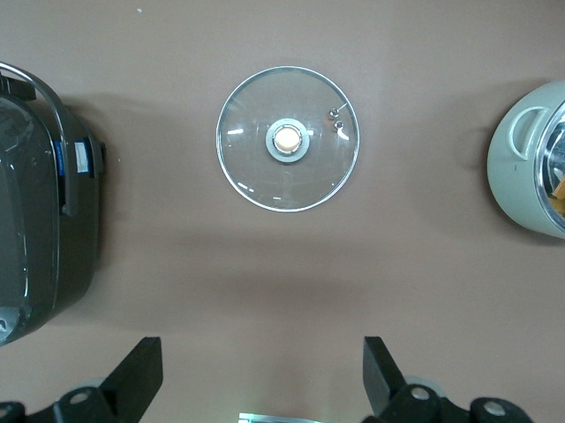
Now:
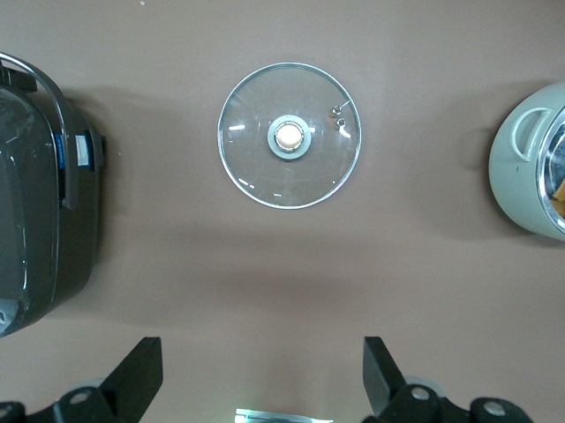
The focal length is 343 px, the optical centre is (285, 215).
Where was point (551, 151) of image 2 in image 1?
[549, 149]
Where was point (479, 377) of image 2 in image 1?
[483, 377]
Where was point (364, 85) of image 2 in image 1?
[361, 87]
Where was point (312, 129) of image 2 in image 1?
[311, 132]
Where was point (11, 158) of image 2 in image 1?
[11, 166]
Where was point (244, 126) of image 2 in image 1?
[242, 130]
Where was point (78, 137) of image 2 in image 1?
[77, 144]
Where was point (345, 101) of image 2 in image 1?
[343, 104]
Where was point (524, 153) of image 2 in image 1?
[522, 152]
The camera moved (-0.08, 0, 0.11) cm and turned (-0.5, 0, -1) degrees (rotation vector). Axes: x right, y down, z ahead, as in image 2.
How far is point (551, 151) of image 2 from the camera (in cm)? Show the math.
In image 1: (549, 149)
Lens distortion: small
Corrected for the turn = (549, 149) rotated by (0.5, 0, 1) degrees = (551, 151)
Shift in x = 551 - 551 = 0 px, too small to triangulate
Depth ~ 46.6 cm
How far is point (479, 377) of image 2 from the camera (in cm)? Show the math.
In image 1: (483, 377)
Lens distortion: small
Corrected for the turn = (483, 377) rotated by (0.5, 0, 1) degrees = (479, 377)
Shift in x = 479 - 479 = 0 px, too small to triangulate
Depth ~ 64.5 cm
